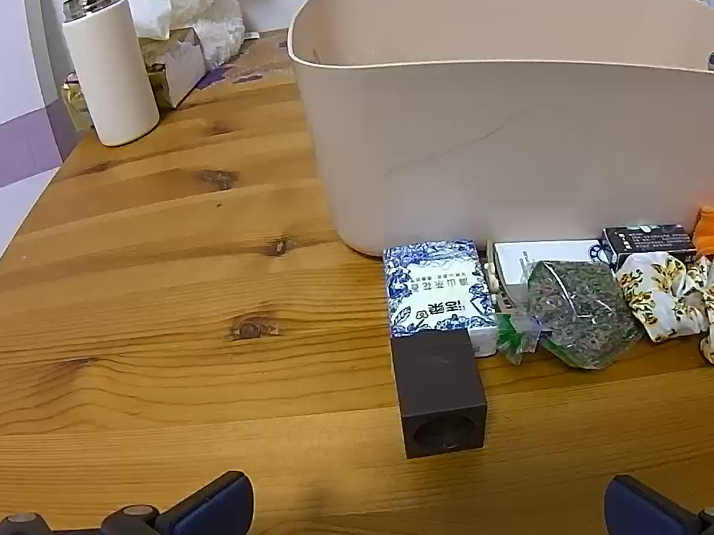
1. Hauling the dark square block at <439, 392> over to the floral scrunchie, which side of the dark square block at <439, 392> is the trailing side, right or left?
(a) left
(b) right
a
2. If the photo is flipped horizontally, on which side of the floral scrunchie would the dark square block at <439, 392> appear: right or left?
(a) right
(b) left
a
3. If a printed copy of the photo were rotated by 180 degrees twice, where would the beige bin at <545, 131> be, right or left?
(a) right
(b) left
a
4. For the part of the small black box at <648, 244> to be deleted by the crop, which half of the frame should be trimmed off, right or left?
(a) right
(b) left
a
